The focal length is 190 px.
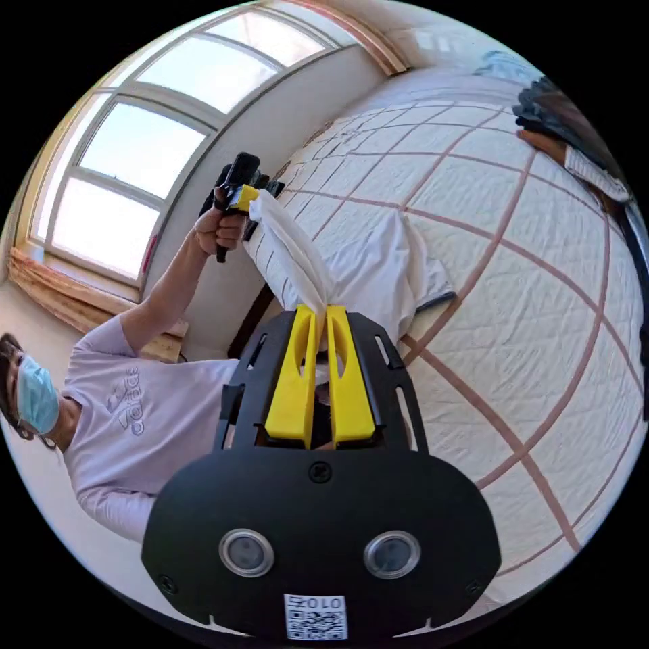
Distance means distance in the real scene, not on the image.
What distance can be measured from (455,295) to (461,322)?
0.039m

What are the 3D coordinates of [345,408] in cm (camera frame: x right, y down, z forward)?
(0.8, 2.9, 6.7)

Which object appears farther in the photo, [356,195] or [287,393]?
[356,195]

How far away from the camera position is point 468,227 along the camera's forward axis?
0.223 meters

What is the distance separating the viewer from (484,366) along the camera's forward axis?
0.177 m

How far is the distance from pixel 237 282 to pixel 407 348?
1.597 meters

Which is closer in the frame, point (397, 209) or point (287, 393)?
point (287, 393)

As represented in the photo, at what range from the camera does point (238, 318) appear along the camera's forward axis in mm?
1734

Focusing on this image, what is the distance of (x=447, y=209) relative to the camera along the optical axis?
9.94 inches

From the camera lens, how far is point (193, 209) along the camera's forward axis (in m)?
1.010

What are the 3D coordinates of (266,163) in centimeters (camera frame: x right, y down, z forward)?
(-42.0, -118.2, 99.3)

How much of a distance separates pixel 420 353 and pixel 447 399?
70mm

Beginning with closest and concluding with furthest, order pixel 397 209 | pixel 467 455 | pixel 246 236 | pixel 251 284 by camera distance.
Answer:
pixel 467 455
pixel 397 209
pixel 246 236
pixel 251 284

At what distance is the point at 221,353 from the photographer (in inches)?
72.63

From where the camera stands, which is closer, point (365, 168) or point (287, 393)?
point (287, 393)

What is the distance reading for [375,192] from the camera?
38.1cm

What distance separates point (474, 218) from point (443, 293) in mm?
156

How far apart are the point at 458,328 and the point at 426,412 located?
11.5 centimetres

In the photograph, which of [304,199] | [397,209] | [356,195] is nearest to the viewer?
[397,209]

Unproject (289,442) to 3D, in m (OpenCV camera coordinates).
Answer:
(-0.013, 0.039, 0.059)

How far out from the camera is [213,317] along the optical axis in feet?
5.205

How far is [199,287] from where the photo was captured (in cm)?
135.3

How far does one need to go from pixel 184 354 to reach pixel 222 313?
56.8 cm
